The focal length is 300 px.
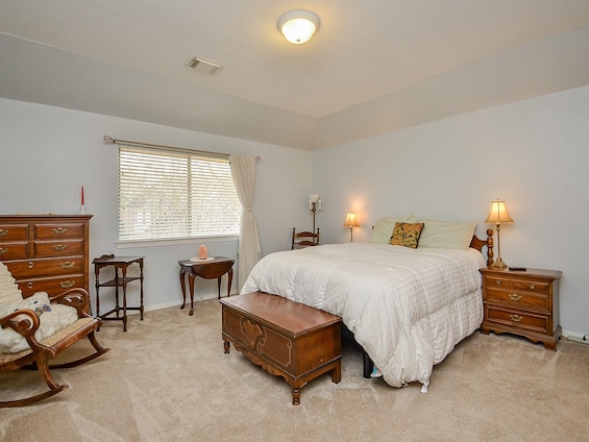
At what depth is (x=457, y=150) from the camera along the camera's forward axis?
3587 mm

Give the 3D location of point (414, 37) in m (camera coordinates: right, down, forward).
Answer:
(0.96, -1.47, 2.40)

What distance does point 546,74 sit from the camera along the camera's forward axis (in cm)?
272

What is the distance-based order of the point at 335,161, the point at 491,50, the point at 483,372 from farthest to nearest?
the point at 335,161 > the point at 491,50 > the point at 483,372

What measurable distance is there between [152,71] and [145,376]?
2.79m

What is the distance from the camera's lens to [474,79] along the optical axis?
3001mm

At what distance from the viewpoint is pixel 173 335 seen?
118 inches

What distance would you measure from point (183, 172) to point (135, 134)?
72 centimetres

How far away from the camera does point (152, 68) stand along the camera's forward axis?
2.97 m

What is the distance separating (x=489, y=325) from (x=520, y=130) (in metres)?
2.01

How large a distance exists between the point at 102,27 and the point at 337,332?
2872 millimetres

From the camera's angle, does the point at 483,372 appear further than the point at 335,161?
No

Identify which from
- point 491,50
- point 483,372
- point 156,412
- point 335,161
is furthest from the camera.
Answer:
point 335,161

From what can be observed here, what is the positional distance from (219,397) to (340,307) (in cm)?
99

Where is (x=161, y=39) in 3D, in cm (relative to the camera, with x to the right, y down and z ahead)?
(-109, -149, 248)

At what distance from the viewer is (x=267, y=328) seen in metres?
2.10

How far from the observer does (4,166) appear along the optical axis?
301 centimetres

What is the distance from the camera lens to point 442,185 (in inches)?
147

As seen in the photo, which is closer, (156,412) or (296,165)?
(156,412)

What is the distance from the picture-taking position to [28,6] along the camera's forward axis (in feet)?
6.93

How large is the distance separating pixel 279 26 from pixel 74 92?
229cm

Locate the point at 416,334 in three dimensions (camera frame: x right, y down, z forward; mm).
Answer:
(832, 771, 2046)

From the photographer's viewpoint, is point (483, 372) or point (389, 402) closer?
point (389, 402)
